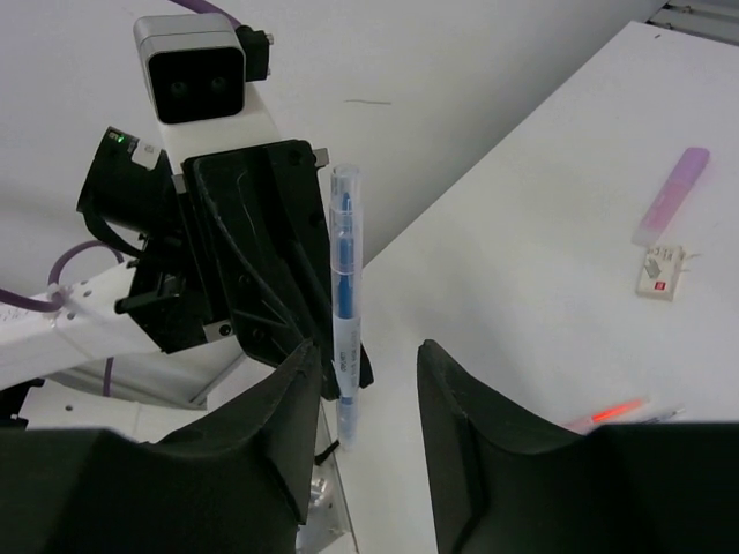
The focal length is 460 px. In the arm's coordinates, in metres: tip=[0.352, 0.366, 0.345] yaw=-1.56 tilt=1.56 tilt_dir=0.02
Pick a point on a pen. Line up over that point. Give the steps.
Pen: at (344, 208)
Where the gripper would land: (651, 526)
Gap right in the picture ≈ 0.024 m (measured parallel to the ground, though from here the point appears left of the landing spot)
Gap up in the picture ≈ 0.015 m
Picture right, in the arm's axes = (cos(yaw), sin(yaw)) = (cos(-1.56), sin(-1.56)) = (0.011, -1.000)
Picture up, in the arm's axes = (-sin(yaw), cos(yaw)) = (1.000, 0.011)
Move = gap right × picture right + gap up × picture up = 0.024 × (0.011, -1.000) + 0.015 × (1.000, 0.011) = (0.015, -0.024) m
Target = tip + move = (0.352, 0.366) + (0.015, -0.024) = (0.367, 0.342) m
Distance to move = √(0.015² + (-0.024)²) = 0.028 m
Already lined up (within 0.02 m)? 0.028 ≥ 0.02, so no
